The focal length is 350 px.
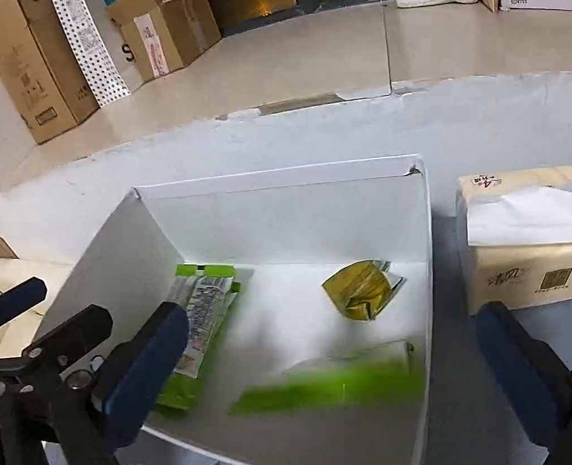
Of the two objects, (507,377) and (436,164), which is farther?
(436,164)

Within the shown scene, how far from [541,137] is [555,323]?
0.637 feet

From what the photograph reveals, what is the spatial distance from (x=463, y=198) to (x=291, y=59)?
333 millimetres

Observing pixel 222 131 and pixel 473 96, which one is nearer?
pixel 473 96

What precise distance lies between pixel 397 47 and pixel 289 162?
19.8 centimetres

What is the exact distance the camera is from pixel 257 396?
0.254m

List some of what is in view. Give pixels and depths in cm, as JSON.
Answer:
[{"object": "small yellow-green pouch", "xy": [363, 287], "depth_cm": 25.9}, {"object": "blurry green packet", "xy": [335, 385], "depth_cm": 23.7}]

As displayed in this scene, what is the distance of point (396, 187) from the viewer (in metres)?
0.237

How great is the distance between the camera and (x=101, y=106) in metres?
0.690

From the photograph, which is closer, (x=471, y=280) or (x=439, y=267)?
(x=471, y=280)

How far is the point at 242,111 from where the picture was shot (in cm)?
35.2

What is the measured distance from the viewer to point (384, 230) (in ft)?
0.884

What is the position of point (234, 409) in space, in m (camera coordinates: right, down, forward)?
(-0.045, 0.143, 0.252)

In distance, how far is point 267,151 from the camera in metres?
0.374

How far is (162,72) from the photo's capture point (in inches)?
26.07

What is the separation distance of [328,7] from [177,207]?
643mm

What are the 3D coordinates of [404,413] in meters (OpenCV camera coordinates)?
(0.077, 0.126, 0.204)

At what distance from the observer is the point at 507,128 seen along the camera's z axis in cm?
28.0
